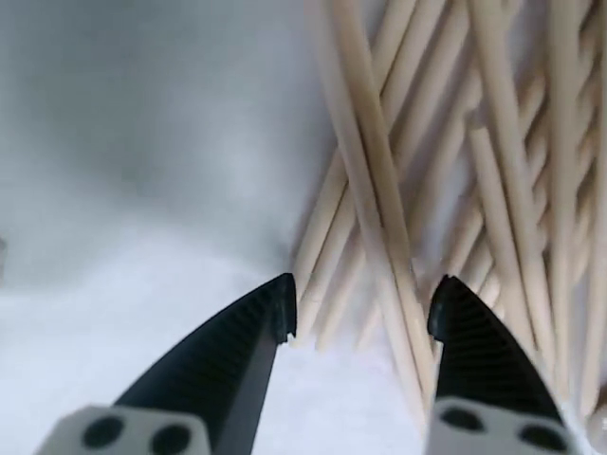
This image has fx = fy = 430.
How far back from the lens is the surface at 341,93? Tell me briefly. 106 mm, roughly.
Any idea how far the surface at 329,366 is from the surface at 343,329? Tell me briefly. Estimated: 16 mm.
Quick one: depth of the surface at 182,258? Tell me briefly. Depth: 128 mm.
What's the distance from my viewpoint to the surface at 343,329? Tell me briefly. About 147 mm from the camera.
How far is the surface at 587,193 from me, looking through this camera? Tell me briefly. Maybe 126 mm.
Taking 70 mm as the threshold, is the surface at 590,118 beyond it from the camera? yes
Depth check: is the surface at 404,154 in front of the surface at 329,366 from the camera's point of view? yes
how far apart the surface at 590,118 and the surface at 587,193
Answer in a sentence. I get 23 mm.
